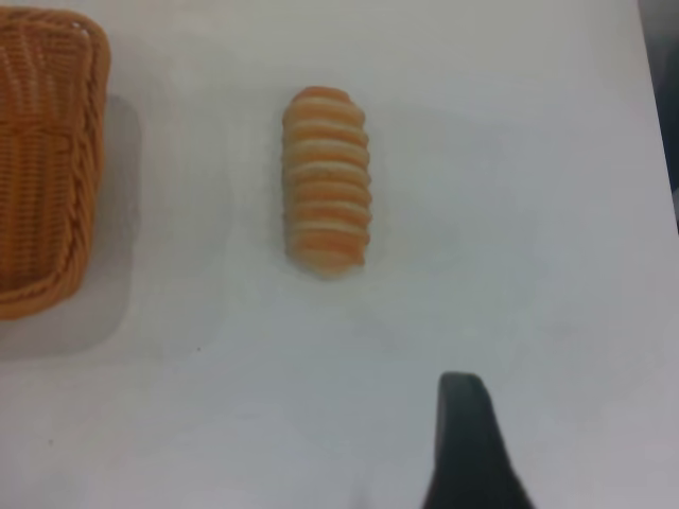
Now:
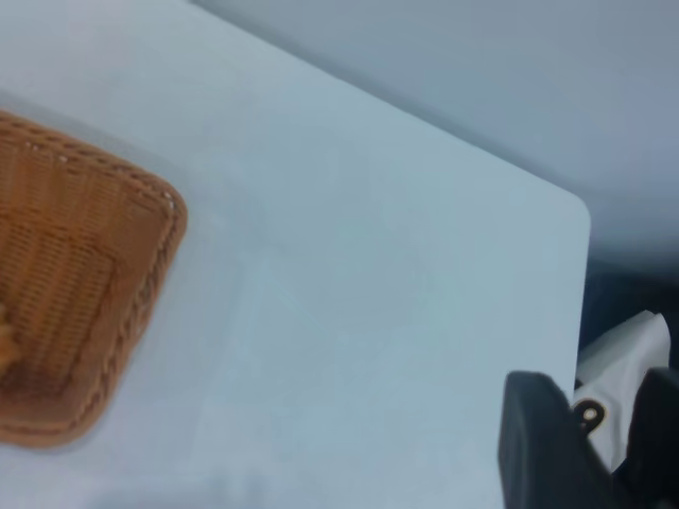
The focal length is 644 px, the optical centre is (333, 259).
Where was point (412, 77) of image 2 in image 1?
out of view
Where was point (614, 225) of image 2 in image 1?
out of view
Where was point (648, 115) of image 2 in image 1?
out of view
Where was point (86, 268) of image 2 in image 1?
[45, 154]
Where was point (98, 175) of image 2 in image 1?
[2, 35]
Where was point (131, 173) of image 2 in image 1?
[28, 16]
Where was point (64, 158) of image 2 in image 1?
out of view
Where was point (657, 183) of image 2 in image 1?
out of view
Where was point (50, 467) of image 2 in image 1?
[77, 358]
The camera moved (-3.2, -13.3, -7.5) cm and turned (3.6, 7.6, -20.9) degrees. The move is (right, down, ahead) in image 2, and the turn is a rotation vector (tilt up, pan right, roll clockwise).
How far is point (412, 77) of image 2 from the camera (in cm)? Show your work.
In image 1: out of view, so can't triangulate
Depth: about 67.2 cm
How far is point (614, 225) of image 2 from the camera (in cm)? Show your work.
In image 1: out of view, so can't triangulate
Depth: about 79.0 cm
